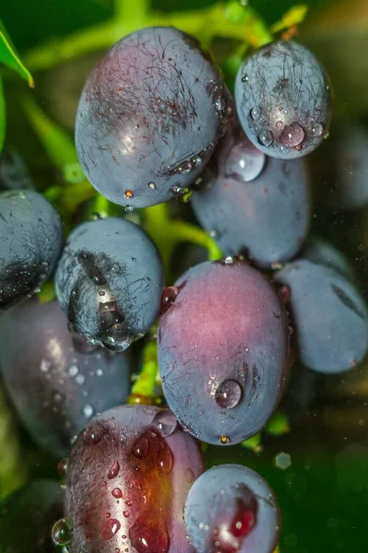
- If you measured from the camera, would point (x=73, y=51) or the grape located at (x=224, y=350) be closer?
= grape located at (x=224, y=350)
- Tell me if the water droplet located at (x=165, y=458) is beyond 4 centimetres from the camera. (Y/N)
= Y
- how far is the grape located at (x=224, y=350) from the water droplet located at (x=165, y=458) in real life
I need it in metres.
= 0.017
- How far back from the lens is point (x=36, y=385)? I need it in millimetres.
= 119
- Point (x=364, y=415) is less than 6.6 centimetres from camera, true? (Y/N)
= N
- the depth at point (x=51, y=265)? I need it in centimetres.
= 10.9
